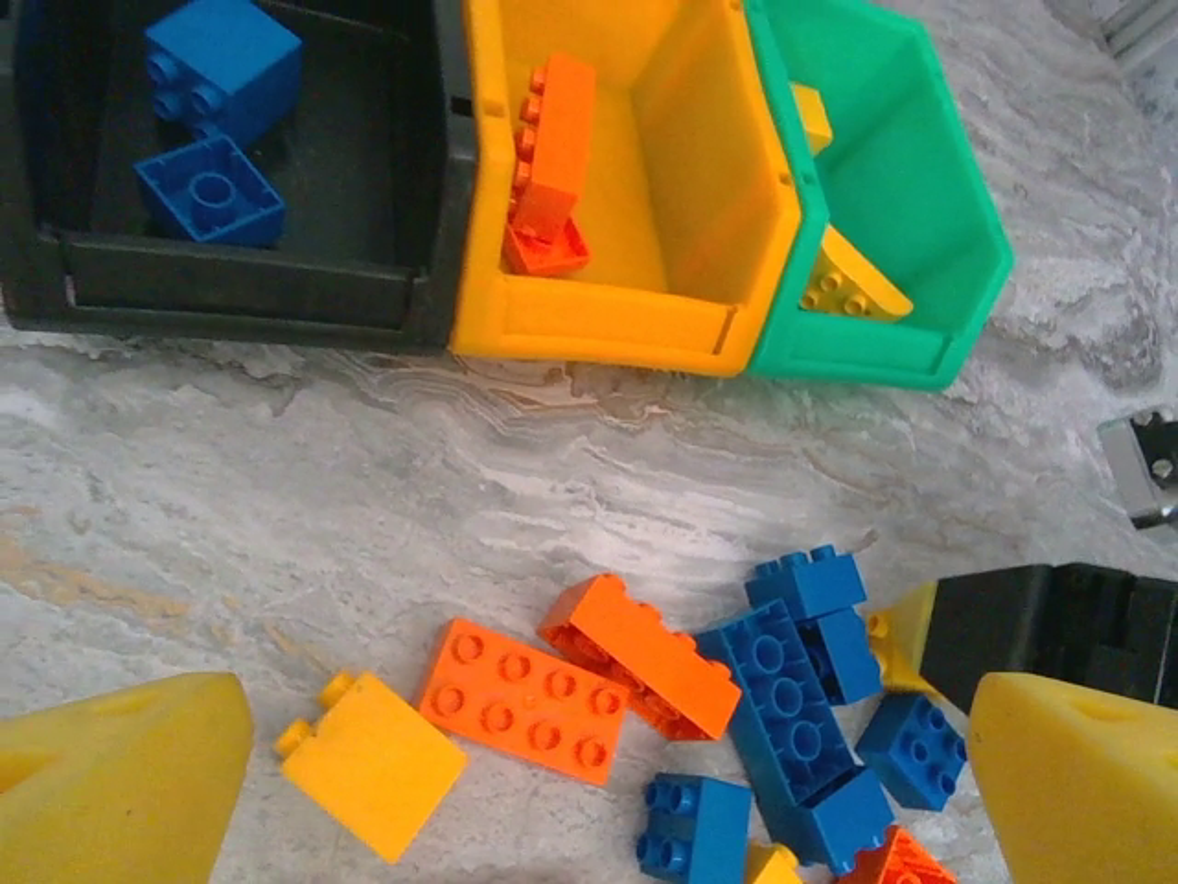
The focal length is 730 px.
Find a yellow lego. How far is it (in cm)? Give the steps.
Position in the image: (374, 763)
Edges: (321, 719), (431, 811)
Size in pixels = sqrt((431 - 321)^2 + (811 - 719)^2) = 143 px
Physical size: about 3.8 cm
Depth = focal length * physical size / size in pixels = 730 * 3.8 / 143 = 19.4 cm
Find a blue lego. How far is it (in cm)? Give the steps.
Position in the image: (223, 63)
Edges: (150, 73), (300, 73)
Size in pixels = 300 - 150 = 150 px
Physical size: about 4.9 cm
Depth = focal length * physical size / size in pixels = 730 * 4.9 / 150 = 23.8 cm
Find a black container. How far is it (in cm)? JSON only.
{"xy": [374, 157], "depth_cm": 28.7}
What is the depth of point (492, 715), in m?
0.21
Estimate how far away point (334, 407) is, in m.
0.25
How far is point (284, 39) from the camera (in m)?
0.25
